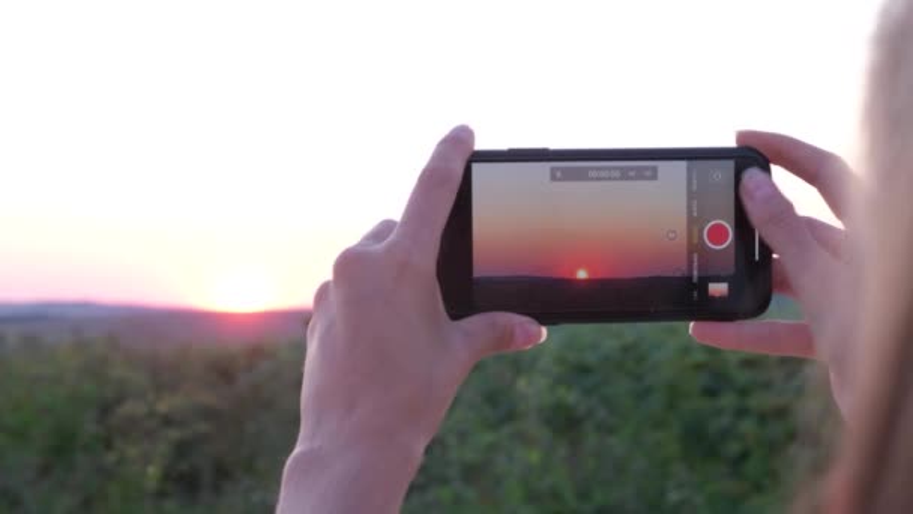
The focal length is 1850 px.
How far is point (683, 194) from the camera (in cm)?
82.9
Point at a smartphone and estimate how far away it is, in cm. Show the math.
Position in the image: (605, 235)
Endpoints: (443, 238), (759, 238)
Apparent span = 759 - 443 = 316 px
True span ≈ 14.0 cm
Distance = focal length * true span / apparent span = 1850 * 14.0 / 316 = 82.0 cm
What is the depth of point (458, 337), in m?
0.726
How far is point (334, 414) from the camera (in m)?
0.690
